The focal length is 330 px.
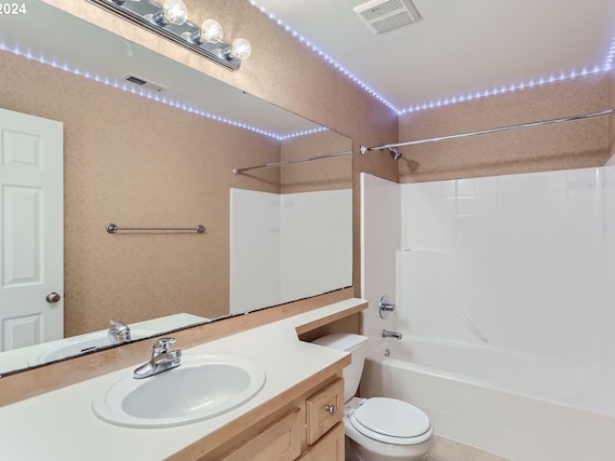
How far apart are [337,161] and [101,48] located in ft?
4.65

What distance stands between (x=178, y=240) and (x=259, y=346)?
0.55 m

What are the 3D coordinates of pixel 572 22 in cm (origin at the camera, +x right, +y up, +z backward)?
(140, 110, -165)

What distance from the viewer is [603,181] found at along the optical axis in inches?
83.6

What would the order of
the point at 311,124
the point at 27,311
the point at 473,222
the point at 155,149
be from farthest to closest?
the point at 473,222
the point at 311,124
the point at 155,149
the point at 27,311

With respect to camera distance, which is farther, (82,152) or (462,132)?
(462,132)

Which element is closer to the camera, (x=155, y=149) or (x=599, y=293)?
(x=155, y=149)

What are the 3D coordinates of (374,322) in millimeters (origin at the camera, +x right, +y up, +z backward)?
(522, -710, -2493)

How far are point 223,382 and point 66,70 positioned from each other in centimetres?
113

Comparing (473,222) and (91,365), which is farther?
(473,222)

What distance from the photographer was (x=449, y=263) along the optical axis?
9.01ft

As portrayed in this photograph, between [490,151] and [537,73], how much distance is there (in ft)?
1.96

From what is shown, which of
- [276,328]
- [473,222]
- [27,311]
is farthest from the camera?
[473,222]

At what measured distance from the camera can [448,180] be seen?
108 inches

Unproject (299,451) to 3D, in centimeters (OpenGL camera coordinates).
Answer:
(-2, -70, -103)

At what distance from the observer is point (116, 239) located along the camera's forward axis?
1154 mm

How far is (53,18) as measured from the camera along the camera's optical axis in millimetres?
1028

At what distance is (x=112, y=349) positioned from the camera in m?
1.09

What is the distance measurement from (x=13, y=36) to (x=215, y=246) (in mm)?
924

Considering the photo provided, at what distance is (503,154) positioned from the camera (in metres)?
2.51

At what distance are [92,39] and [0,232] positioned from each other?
67 centimetres

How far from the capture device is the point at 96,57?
111 cm

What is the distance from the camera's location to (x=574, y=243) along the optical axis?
2.27 m
